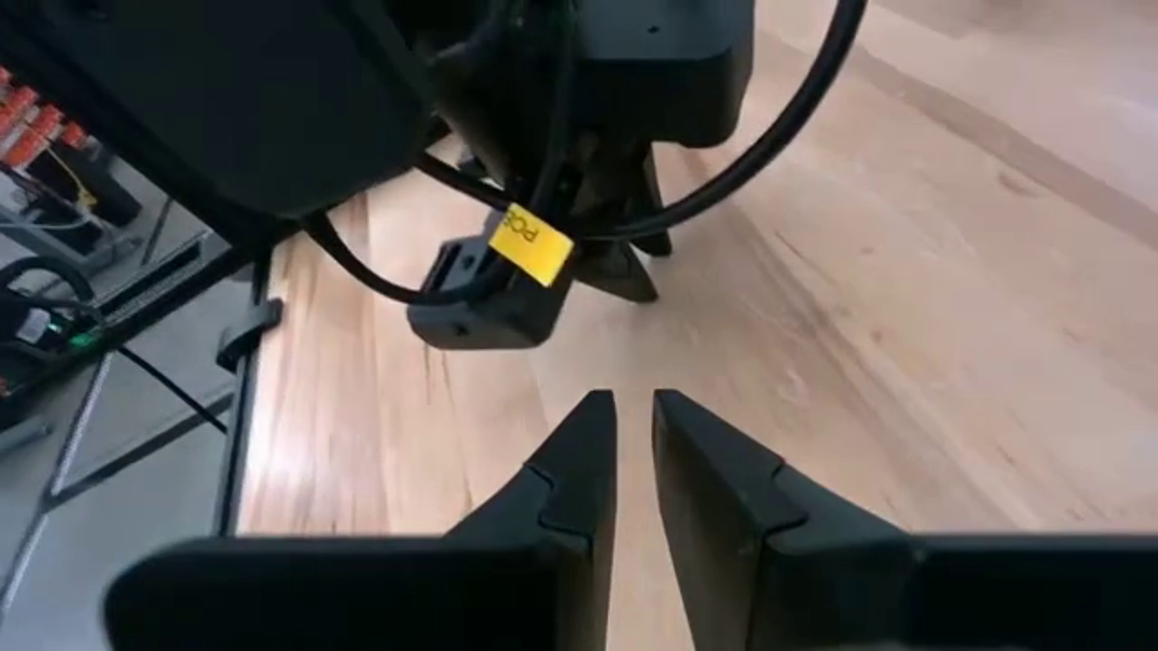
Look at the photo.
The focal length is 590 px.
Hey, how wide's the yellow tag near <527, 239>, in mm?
That'd be about 16 millimetres.
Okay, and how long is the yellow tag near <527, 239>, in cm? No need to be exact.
About 2 centimetres, I think.
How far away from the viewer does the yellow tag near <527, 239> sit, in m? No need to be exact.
0.17 metres.
